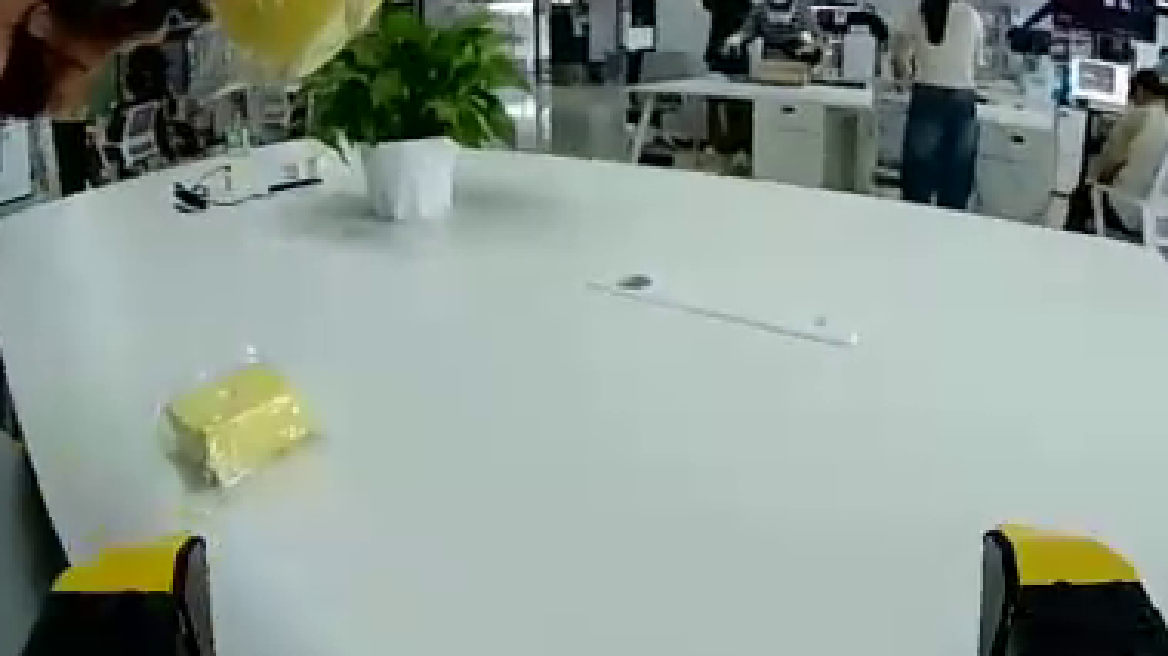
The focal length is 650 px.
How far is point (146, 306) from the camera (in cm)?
66.5
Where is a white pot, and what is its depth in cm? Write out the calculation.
Position in the image: (411, 177)
Opposite edges: (367, 185), (450, 175)
Span in pixels = √((450 − 367)² + (185 − 175)²) = 84 px
Real span ≈ 13.2 cm
Distance from the camera = focal length × real span / span in pixels = 650 × 13.2 / 84 = 102.1 cm
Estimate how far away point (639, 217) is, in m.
1.027
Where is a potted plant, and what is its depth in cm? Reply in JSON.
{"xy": [411, 93], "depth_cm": 89.8}
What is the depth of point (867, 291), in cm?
71.7
